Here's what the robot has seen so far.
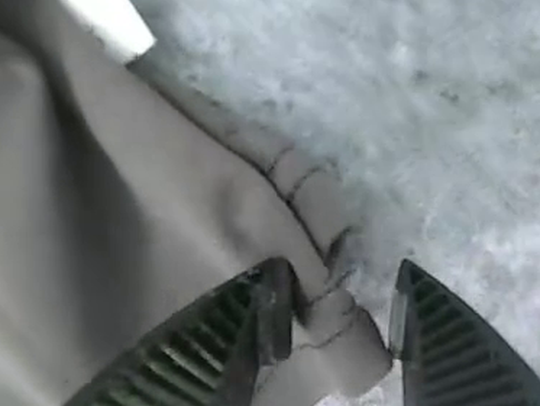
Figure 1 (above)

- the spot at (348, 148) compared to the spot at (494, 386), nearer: The spot at (494, 386)
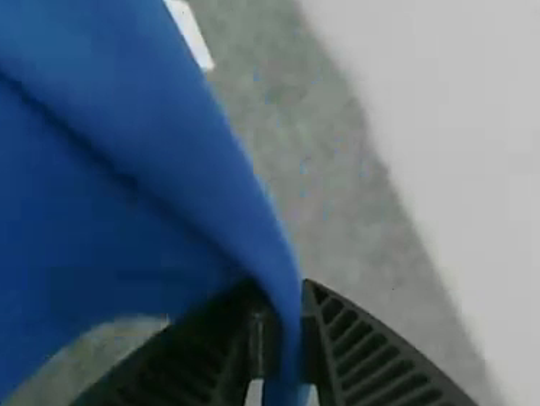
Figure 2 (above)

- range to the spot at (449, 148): 14.4 inches
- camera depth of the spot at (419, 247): 15.6 inches
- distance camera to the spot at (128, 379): 3.9 inches
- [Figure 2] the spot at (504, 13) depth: 12.0 inches
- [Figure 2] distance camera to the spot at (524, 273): 15.7 inches
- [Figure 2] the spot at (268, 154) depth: 11.6 inches
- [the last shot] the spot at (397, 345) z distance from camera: 4.2 inches
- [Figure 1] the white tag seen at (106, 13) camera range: 4.6 inches
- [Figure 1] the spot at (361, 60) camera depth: 4.6 inches
